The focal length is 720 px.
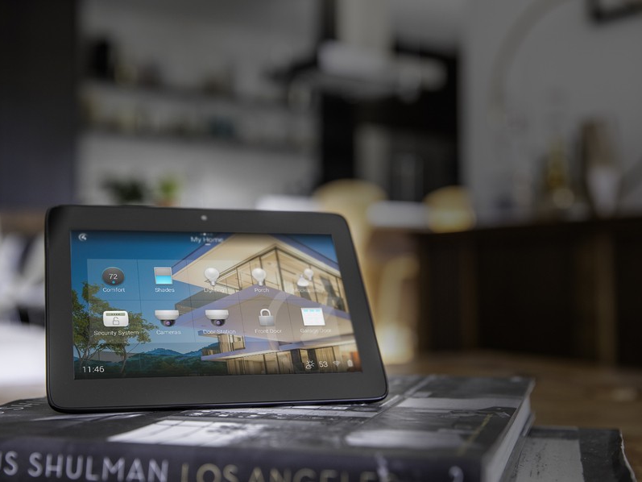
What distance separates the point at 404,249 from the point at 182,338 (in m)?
4.49

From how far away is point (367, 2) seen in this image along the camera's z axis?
5.66 meters

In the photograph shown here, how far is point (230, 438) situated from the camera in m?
0.34

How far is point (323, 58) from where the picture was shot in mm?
5039

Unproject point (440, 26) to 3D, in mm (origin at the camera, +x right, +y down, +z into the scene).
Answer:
(1221, -2199, 7347)

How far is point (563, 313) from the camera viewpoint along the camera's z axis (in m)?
1.89

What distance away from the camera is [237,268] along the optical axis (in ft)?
1.70

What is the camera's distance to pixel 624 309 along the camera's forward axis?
1.74 m

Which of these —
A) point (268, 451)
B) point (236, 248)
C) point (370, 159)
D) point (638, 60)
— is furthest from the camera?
point (370, 159)

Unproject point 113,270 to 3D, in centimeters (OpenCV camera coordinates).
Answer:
(-14, 2, 49)

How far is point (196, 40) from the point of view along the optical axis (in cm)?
642

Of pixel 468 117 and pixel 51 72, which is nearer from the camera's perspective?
pixel 468 117

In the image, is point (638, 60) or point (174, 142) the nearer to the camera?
point (638, 60)

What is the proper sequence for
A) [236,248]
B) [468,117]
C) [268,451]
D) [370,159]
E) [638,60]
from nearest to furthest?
[268,451]
[236,248]
[638,60]
[468,117]
[370,159]

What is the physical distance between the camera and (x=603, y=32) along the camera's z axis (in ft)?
7.76

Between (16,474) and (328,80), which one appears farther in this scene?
(328,80)

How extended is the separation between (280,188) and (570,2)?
4574 mm

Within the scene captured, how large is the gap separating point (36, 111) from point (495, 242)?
4.13 meters

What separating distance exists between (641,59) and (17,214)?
3.26 m

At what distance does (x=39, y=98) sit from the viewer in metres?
5.18

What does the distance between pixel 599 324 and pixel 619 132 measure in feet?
2.74

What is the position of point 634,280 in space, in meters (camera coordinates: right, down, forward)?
(0.75, 0.10, 1.72)

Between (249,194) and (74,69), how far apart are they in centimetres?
200
